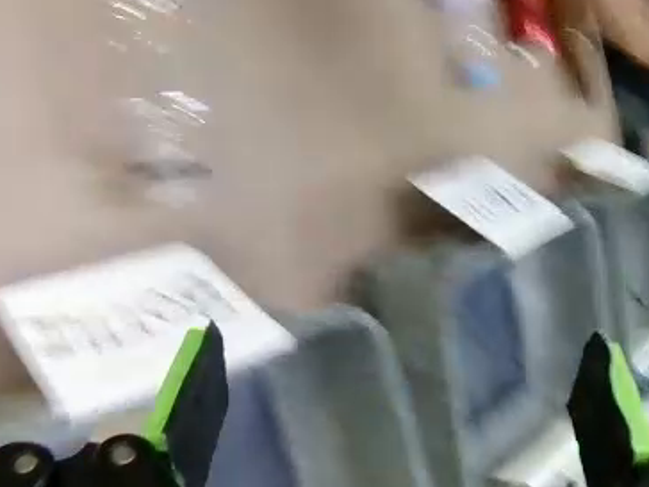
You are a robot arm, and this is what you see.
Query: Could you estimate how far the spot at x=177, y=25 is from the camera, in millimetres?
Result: Approx. 425 millimetres.
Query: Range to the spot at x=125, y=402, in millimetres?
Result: Approx. 286 millimetres.
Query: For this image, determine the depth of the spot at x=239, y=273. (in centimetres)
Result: Approx. 44.6 centimetres.
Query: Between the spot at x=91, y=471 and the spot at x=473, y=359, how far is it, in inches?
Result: Approx. 21.9 inches.
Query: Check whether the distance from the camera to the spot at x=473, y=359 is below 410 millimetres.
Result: No.
